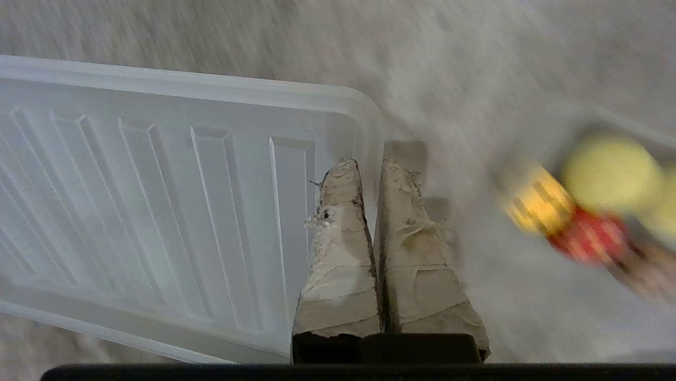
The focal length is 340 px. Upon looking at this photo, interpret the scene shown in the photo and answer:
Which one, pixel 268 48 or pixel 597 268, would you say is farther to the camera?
pixel 597 268

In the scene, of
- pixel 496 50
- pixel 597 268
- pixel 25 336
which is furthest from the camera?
pixel 25 336

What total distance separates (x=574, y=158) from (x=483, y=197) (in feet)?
0.274

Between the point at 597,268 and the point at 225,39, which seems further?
the point at 597,268

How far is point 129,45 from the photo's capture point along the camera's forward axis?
0.296 m

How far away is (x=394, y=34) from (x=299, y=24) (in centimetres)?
7.8

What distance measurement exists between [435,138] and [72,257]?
0.324 meters

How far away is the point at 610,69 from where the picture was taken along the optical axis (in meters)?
0.278

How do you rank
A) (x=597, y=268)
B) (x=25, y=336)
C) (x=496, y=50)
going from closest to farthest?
1. (x=496, y=50)
2. (x=597, y=268)
3. (x=25, y=336)

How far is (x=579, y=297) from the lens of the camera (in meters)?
0.378

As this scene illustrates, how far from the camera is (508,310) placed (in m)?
0.395

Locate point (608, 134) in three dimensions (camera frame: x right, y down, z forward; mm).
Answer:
(238, -51, 298)

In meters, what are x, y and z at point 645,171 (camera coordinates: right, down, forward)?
(0.239, -0.016, 0.264)

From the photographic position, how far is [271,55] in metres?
0.293

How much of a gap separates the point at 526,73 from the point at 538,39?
27 mm

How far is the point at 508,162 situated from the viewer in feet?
1.047

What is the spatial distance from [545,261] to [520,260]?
0.083 ft

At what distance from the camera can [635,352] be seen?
1.338ft

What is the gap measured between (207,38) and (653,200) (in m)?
0.389

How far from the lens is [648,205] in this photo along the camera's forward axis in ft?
0.886

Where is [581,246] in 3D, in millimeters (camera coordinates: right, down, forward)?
(216, 49, 301)

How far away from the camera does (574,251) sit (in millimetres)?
305

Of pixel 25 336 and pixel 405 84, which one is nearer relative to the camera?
pixel 405 84
